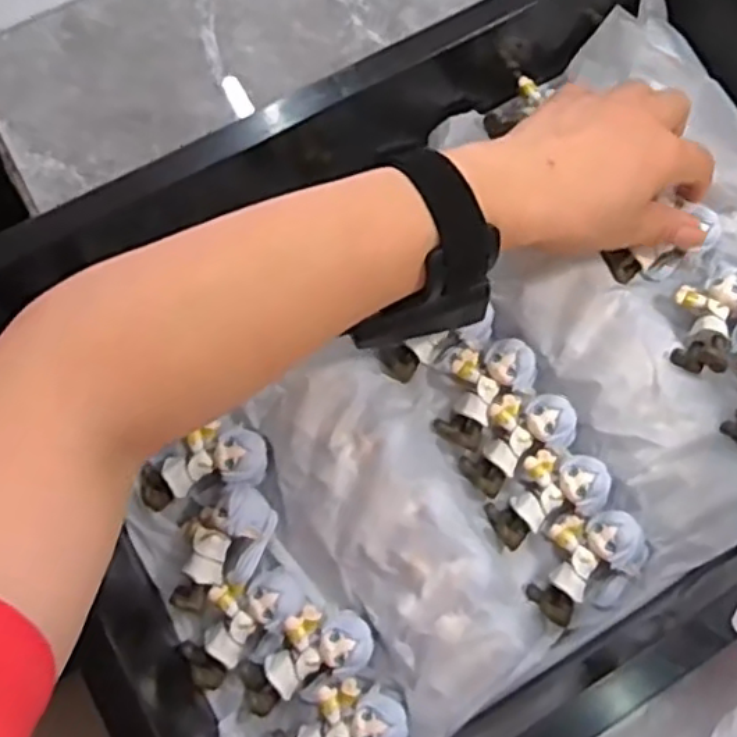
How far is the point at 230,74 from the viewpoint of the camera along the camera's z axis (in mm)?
479

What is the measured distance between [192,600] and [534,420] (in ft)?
0.611

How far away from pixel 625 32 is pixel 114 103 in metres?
0.297

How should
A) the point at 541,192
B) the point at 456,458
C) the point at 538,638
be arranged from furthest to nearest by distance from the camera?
the point at 456,458 > the point at 538,638 > the point at 541,192

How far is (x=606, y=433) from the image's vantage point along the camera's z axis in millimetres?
397

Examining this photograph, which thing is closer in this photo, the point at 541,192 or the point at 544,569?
the point at 541,192

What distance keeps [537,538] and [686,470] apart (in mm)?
82

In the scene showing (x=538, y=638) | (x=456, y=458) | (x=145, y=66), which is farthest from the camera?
(x=145, y=66)

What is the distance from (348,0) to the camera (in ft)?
1.591

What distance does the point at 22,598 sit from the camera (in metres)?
0.239

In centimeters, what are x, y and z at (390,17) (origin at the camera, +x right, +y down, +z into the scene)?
(1.4, -21.7, 48.3)

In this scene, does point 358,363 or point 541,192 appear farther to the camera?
point 358,363

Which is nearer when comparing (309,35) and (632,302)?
(632,302)

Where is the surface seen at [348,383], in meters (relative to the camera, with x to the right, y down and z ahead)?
(-0.010, 0.007, 0.396)

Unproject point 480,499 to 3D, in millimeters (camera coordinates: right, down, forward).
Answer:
(57, 67, 401)

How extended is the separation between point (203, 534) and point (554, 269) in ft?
0.733

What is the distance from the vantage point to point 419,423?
0.405m

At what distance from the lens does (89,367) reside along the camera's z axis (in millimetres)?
257

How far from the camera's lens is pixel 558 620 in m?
0.374

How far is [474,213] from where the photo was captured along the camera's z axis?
0.309 m

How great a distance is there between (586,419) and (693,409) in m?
0.053

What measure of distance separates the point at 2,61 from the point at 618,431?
422mm

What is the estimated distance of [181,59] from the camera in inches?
18.89
